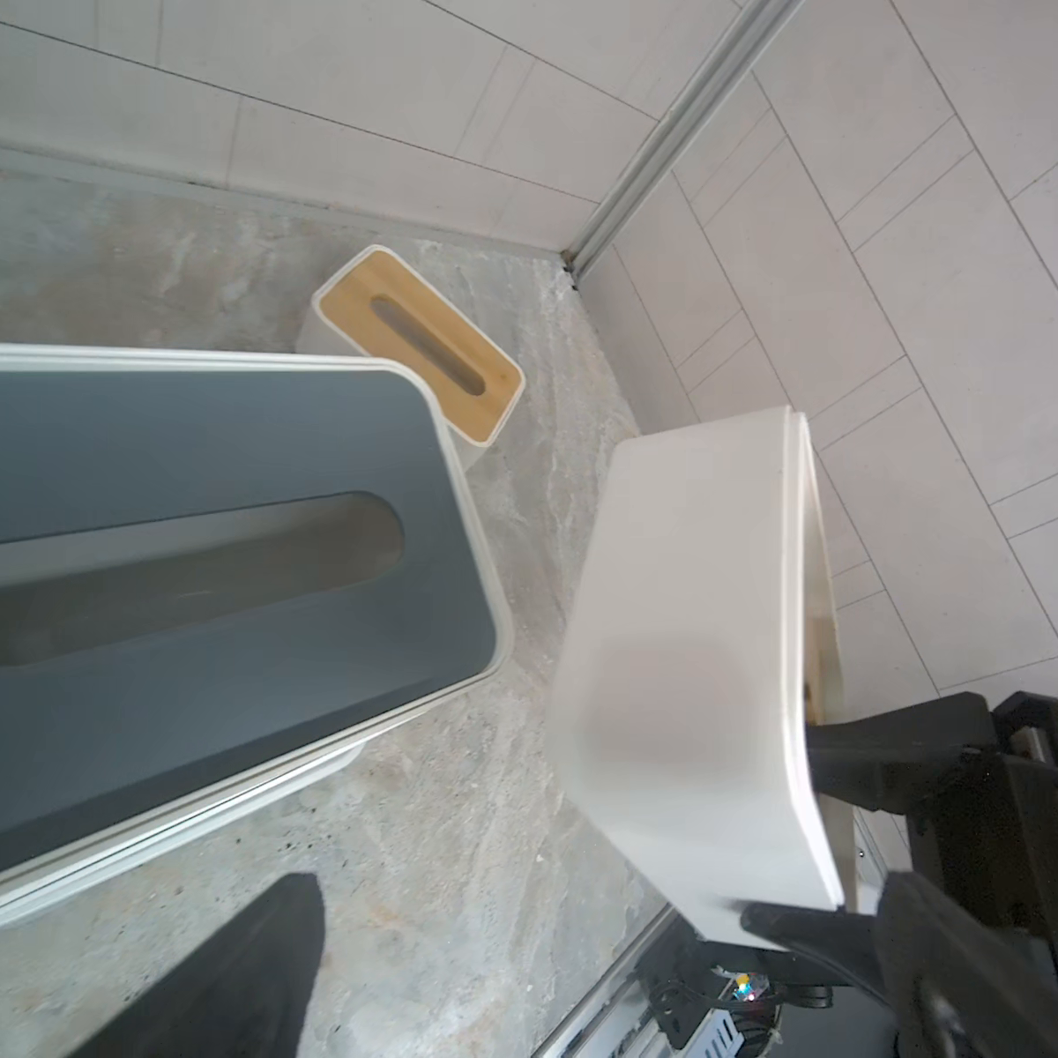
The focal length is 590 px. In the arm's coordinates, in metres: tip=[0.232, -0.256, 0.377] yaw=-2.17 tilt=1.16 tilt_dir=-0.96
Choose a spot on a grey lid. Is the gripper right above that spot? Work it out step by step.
Grey lid: pixel (150, 457)
Going straight down, the gripper lands at: (207, 936)
Offset right in the picture ≈ -0.089 m
Offset up in the picture ≈ 0.105 m
Picture right, in the arm's axes = (cos(yaw), sin(yaw)) = (cos(-2.17), sin(-2.17)) = (-0.564, -0.826)
Picture up, in the arm's axes = (-sin(yaw), cos(yaw)) = (0.826, -0.564)
Move = offset right × picture right + offset up × picture up = -0.089 × (-0.564, -0.826) + 0.105 × (0.826, -0.564) = (0.137, 0.014) m
Goal = tip + move = (0.232, -0.256) + (0.137, 0.014) = (0.369, -0.242) m
Distance to move = √(0.137² + 0.014²) = 0.138 m
Lined up (within 0.02 m)? 0.138 ≥ 0.02, so no
